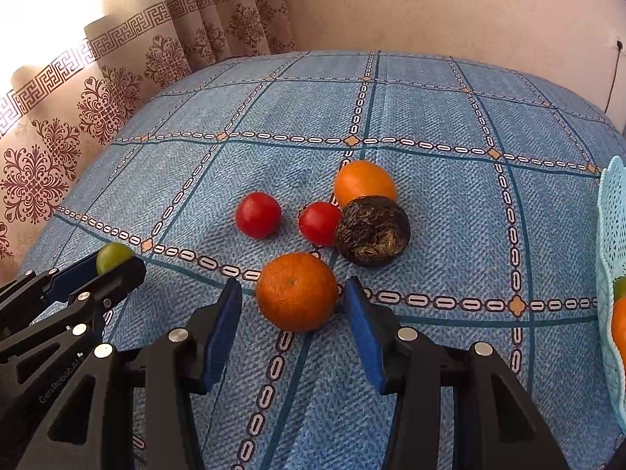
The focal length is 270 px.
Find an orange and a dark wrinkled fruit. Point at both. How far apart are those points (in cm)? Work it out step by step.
Orange: at (296, 286), depth ≈ 11.4 cm
Dark wrinkled fruit: at (373, 231), depth ≈ 12.3 cm
Offset across the image ≈ 4.4 cm
Depth offset = 12.3 − 11.4 = 0.9 cm
Distance = √(offset across the image² + depth offset²) = √(4.4² + 0.9²) = 4.5 cm
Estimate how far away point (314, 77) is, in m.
0.308
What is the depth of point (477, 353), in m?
0.060
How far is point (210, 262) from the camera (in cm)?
16.4
